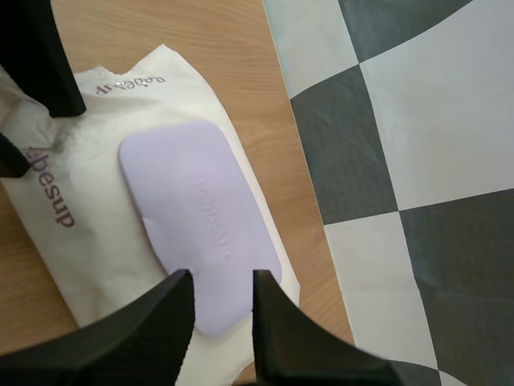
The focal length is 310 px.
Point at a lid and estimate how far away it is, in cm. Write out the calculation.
Location: (201, 216)
Opposite edges: (165, 127), (242, 319)
Size in pixels = sqrt((242 - 165)^2 + (319 - 127)^2) = 207 px
Real size ≈ 11.1 cm
Distance from the camera = focal length * real size / size in pixels = 310 * 11.1 / 207 = 16.6 cm
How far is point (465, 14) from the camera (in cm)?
24.5
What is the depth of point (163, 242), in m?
0.149
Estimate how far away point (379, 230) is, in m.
0.318
